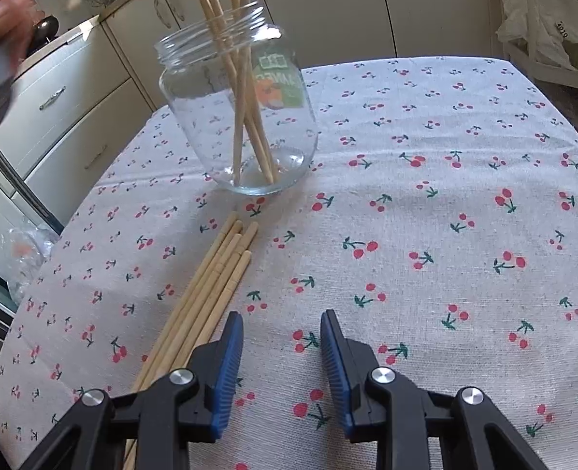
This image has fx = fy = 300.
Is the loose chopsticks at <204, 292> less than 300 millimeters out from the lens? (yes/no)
Yes
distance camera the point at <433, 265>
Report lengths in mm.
About 130 millimeters
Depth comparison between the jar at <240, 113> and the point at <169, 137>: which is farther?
The point at <169, 137>
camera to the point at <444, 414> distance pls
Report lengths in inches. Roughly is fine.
About 2 inches
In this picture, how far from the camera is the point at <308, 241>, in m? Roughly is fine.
About 0.16 meters
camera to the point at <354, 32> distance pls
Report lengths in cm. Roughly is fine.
About 75 centimeters
